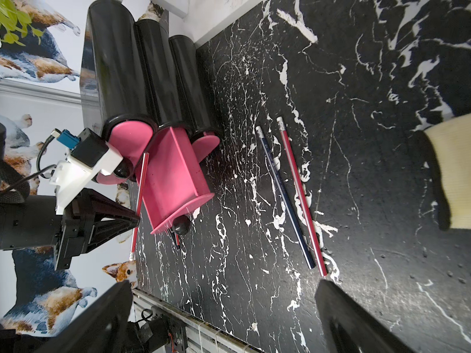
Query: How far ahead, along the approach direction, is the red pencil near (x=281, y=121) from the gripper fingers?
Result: Roughly 203 mm ahead of the tips.
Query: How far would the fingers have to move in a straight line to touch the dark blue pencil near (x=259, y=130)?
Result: Estimated at 230 mm.
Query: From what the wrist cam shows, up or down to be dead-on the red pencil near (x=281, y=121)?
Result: It's up.
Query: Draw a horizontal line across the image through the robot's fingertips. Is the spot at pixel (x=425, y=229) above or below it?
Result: In the image, the spot at pixel (x=425, y=229) is above the robot's fingertips.
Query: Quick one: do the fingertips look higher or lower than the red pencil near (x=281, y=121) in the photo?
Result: The fingertips are lower in the photo.
